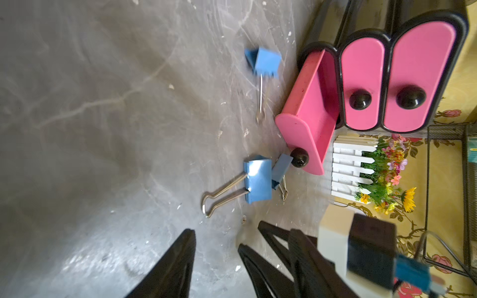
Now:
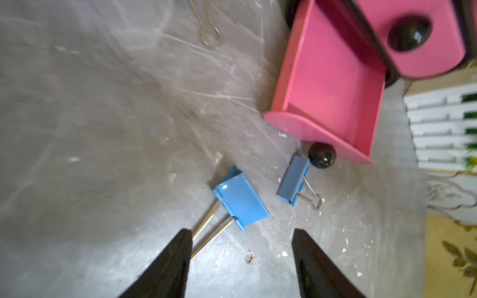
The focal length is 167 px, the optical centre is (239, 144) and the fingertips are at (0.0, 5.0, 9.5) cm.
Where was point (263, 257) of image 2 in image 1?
[250, 223]
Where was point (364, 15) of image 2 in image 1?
[342, 79]
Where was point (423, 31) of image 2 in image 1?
[366, 102]
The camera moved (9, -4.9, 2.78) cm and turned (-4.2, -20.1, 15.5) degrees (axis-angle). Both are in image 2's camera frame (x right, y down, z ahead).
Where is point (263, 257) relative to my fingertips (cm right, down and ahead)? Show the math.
Match in image 1: (250, 223)
Lens distortion: small
Without the rotation = (250, 223) rotated by (4.2, 20.1, -15.5) degrees = (333, 202)
Shift in x = 333 - 263 = 70 px
Pixels from centre = 333 - 239 = 94 px
Depth = (focal length × move right - pixels from centre × move ahead) / shift = (167 × 9 - 94 × 2.78) / 70 = (1503 - 261.32) / 70 = 1241.68 / 70 = 17.7 cm
Right of the camera ≈ 2.6 cm
Down from the camera ≈ 11.2 cm
From the fingertips = (right, down, depth) - fingertips = (2.6, 11.2, 17.7) - (0.0, 5.0, 9.5) = (2.6, 6.2, 8.2) cm
Between the fingers? no
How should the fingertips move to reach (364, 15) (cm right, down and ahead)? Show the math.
Match in image 1: (342, 79)
Lens distortion: small
Without the rotation = (342, 79) rotated by (4.2, 20.1, -15.5) degrees = (422, -7)
Shift in x = 422 - 364 = 58 px
Pixels from centre = 422 - 239 = 183 px
Depth = (focal length × move right - pixels from centre × move ahead) / shift = (167 × 9 - 183 × 2.78) / 58 = (1503 - 508.74) / 58 = 994.26 / 58 = 17.1 cm
Right of the camera ≈ 12.9 cm
Down from the camera ≈ -12.5 cm
From the fingertips = (right, down, depth) - fingertips = (12.9, -12.5, 17.1) - (0.0, 5.0, 9.5) = (12.9, -17.5, 7.6) cm
Between the fingers? no
